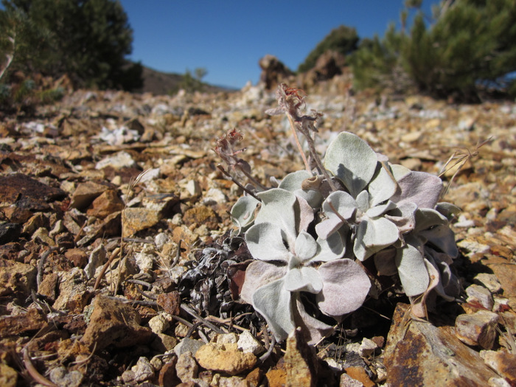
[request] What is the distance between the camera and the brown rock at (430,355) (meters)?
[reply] 0.170 meters, roughly.
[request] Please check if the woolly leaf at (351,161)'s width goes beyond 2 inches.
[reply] no
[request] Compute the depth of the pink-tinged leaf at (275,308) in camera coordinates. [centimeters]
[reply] The depth is 18.3 centimeters.
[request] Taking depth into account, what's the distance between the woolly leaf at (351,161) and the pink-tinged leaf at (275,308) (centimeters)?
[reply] The distance is about 8.3 centimeters.
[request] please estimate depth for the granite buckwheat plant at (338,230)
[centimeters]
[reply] The granite buckwheat plant at (338,230) sits about 19.7 centimeters away.
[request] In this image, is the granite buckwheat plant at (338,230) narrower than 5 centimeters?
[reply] no
